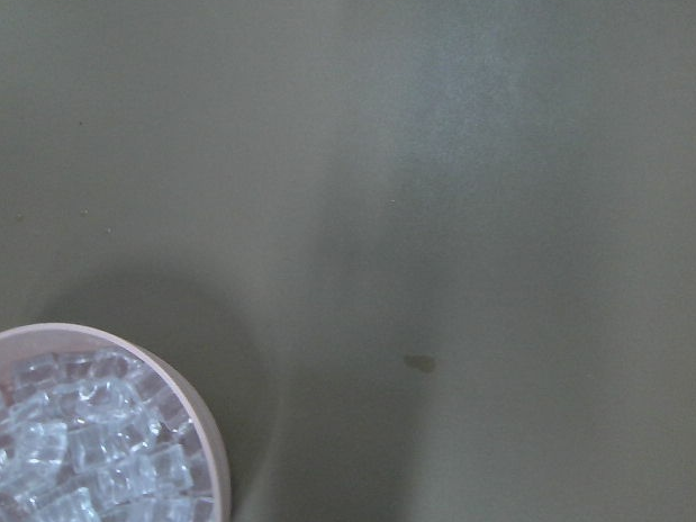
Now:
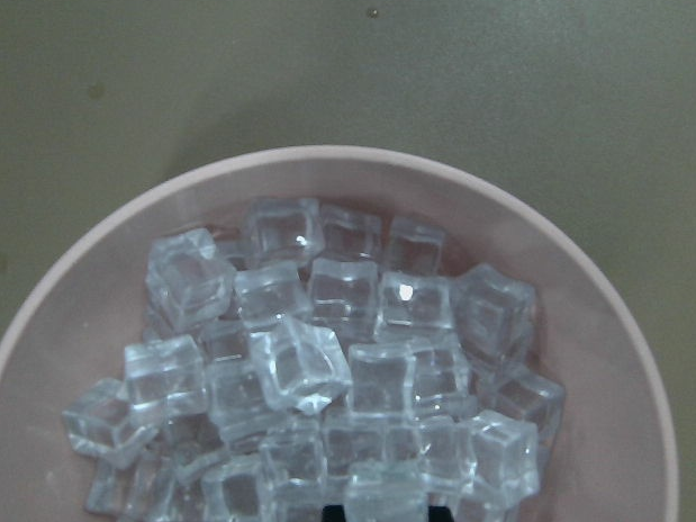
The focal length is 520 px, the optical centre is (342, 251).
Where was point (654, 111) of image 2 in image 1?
[282, 229]
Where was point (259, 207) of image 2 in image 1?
[12, 368]
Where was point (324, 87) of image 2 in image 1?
[88, 281]
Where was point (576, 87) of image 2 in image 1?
[230, 231]
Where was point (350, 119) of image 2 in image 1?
[106, 295]
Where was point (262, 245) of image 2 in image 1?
[20, 387]
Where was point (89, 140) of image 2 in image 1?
out of view
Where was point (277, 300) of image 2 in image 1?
[30, 415]
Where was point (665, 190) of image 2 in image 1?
[303, 273]
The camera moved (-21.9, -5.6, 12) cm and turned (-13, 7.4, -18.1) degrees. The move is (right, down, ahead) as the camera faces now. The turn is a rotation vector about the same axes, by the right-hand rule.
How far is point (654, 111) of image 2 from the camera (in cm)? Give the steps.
Match in image 1: (282, 229)
Lens distortion: small
Without the rotation = (282, 229) rotated by (13, -7.4, 18.1) degrees = (239, 77)
Parallax in x = 239 − 654 = -415 px
Pixels from centre = 239 − 342 = -103 px
Depth = (focal length × move right − pixels from centre × move ahead) ÷ parallax = (520 × (-21.9) − (-103) × 12) ÷ (-415) = (-11388 − (-1236)) ÷ (-415) = -10152 ÷ (-415) = 24.5 cm
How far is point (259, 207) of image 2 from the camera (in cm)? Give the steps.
Match in image 1: (12, 368)
Lens distortion: small
Without the rotation = (12, 368) rotated by (13, -7.4, 18.1) degrees = (-93, 126)
Parallax in x = -93 − 259 = -352 px
Pixels from centre = -93 − 342 = -435 px
Depth = (focal length × move right − pixels from centre × move ahead) ÷ parallax = (520 × (-21.9) − (-435) × 12) ÷ (-352) = (-11388 − (-5220)) ÷ (-352) = -6168 ÷ (-352) = 17.5 cm
